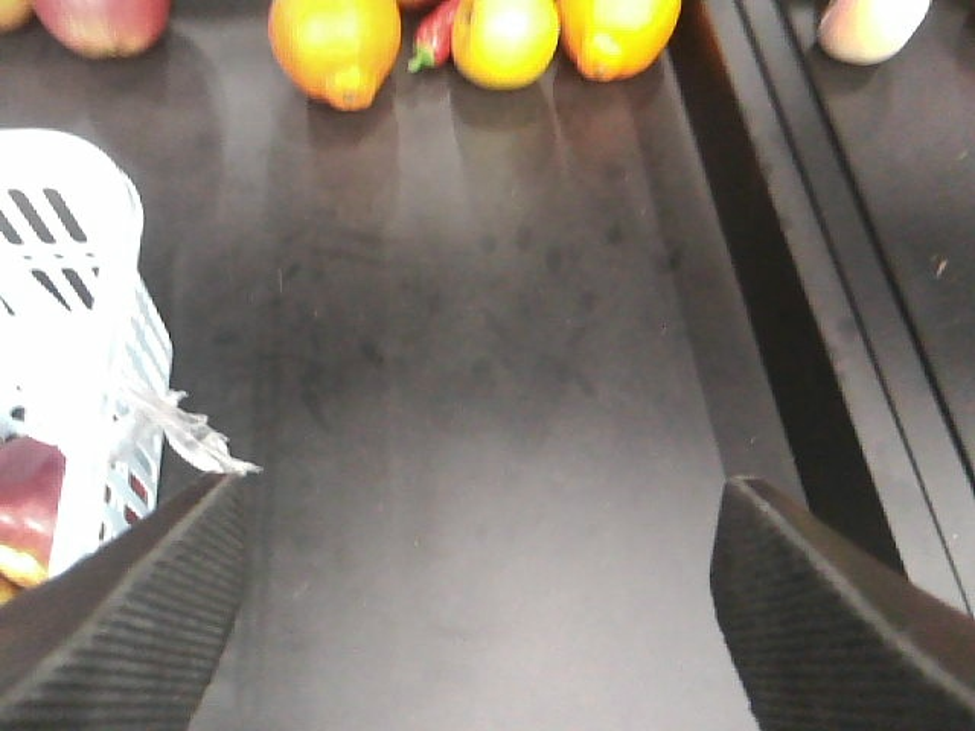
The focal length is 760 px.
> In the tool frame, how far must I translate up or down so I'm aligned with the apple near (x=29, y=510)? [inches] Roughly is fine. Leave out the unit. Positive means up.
-5
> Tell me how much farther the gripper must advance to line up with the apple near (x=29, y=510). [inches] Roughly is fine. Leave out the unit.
8
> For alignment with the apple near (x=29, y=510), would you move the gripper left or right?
left
